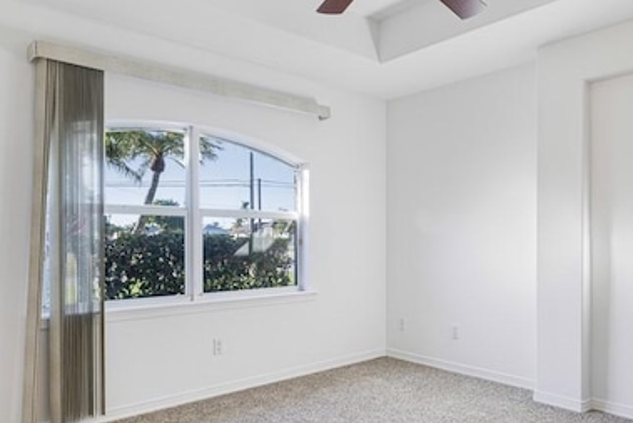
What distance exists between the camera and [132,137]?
395 centimetres

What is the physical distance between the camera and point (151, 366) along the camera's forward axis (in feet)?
12.3

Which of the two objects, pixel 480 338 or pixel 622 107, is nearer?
pixel 622 107

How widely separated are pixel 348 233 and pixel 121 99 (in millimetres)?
2159

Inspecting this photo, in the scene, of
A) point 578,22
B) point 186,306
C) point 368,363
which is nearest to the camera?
point 578,22

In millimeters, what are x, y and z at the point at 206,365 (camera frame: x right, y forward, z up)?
(-813, 3990, -1174)

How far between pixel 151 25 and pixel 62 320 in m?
1.94

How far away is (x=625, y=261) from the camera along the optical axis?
10.4 feet

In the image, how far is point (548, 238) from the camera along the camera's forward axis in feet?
11.4

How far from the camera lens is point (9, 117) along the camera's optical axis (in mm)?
3383

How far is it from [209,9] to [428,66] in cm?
170

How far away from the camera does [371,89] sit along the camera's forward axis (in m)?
4.91

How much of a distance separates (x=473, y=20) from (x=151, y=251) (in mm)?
2755

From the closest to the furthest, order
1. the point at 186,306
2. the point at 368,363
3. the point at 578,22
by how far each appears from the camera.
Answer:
the point at 578,22, the point at 186,306, the point at 368,363

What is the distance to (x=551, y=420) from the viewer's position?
10.1 ft

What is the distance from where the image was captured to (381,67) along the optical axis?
4.26 m

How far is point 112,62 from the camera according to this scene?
3650 millimetres

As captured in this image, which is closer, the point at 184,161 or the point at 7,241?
the point at 7,241

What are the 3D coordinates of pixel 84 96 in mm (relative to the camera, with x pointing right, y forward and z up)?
(-1389, 3536, 686)

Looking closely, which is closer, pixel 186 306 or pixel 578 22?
pixel 578 22

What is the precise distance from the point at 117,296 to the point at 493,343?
9.51 ft

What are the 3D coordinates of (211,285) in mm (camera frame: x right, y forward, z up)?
(-806, 4231, -596)

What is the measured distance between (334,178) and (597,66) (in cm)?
239
